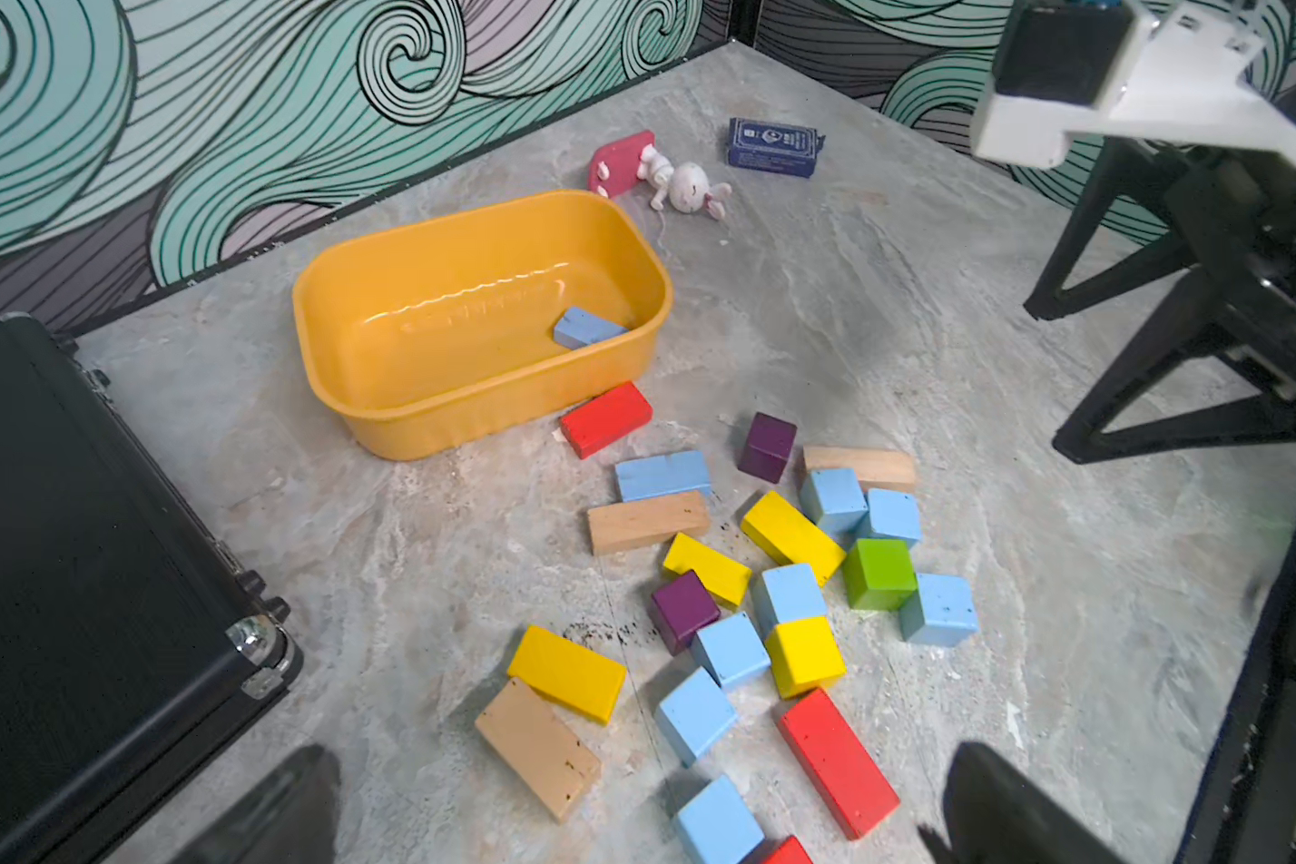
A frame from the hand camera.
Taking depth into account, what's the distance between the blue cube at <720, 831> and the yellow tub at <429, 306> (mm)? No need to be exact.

Roughly 395 mm

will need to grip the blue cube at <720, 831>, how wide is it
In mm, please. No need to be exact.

Roughly 32 mm

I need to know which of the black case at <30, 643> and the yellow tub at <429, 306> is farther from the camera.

The yellow tub

